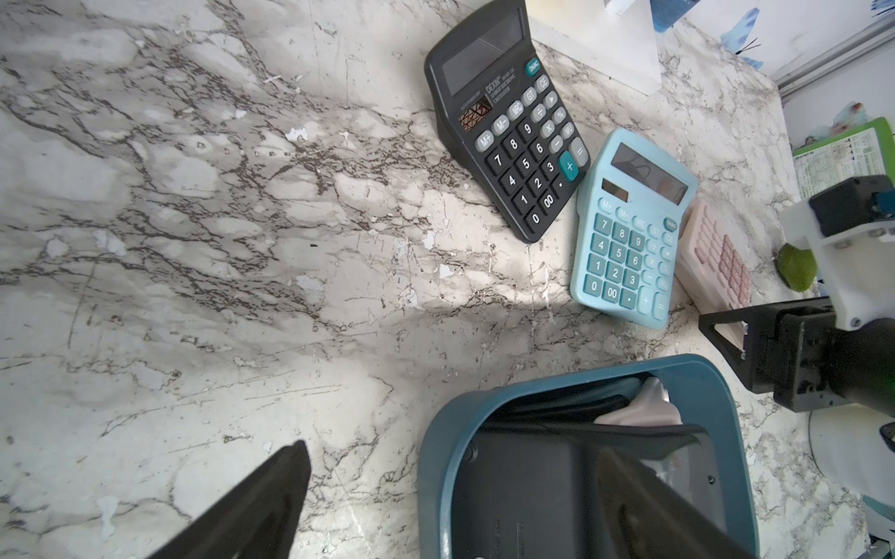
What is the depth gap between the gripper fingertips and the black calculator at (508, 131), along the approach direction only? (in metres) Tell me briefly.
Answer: Approximately 0.201 meters.
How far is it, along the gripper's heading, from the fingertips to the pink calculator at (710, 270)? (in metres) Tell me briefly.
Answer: Looks like 0.226 meters.
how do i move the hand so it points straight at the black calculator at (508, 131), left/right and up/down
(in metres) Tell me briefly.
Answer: Slide 0.043 meters to the right and 0.078 meters up.
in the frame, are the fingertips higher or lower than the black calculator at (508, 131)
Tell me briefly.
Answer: The fingertips are lower in the frame.
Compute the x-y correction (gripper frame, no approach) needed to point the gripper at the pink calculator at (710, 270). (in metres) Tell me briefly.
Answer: Move 0.260 meters to the right and 0.043 meters down.
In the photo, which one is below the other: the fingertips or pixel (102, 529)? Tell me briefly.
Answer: In the photo, pixel (102, 529) is below the fingertips.
